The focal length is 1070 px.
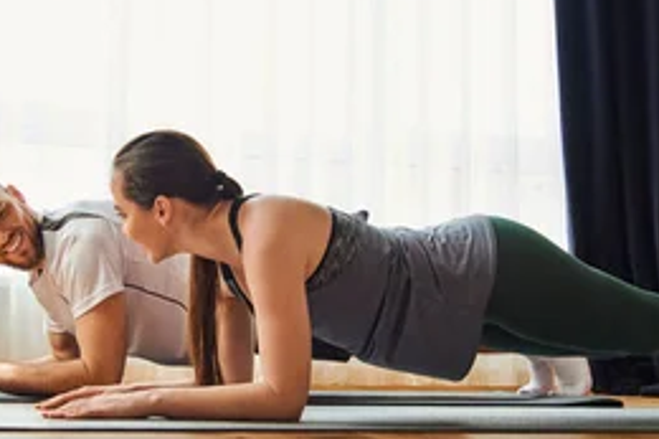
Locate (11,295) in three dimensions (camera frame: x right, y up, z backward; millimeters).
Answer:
(-1081, -258, -3557)

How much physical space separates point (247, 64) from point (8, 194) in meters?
1.66

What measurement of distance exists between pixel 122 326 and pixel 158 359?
419 mm

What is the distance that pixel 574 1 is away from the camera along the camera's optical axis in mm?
4375

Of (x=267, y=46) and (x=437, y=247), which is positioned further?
(x=267, y=46)

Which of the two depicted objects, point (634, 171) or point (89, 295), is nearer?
point (89, 295)

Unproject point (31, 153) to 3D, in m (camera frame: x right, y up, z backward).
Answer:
(-1.04, 0.23, -3.67)

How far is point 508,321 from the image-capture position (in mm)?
1960

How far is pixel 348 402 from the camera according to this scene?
2.65 metres

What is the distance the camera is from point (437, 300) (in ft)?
6.25

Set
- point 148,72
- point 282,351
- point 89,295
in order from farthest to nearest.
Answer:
point 148,72 → point 89,295 → point 282,351

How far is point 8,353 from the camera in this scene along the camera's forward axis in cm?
353

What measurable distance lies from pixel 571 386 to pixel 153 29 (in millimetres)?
1907

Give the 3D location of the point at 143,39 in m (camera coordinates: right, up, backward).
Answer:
(-0.68, 0.65, -3.87)

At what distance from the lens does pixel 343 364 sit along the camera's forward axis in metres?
3.90

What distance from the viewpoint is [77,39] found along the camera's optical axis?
3773mm

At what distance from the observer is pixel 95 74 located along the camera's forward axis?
378 centimetres

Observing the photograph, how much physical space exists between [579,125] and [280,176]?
122 centimetres

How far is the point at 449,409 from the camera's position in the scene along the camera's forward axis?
238cm

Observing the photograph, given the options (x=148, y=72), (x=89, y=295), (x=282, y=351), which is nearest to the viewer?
(x=282, y=351)

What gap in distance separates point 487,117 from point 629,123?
0.56 metres

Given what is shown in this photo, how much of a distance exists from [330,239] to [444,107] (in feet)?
8.01
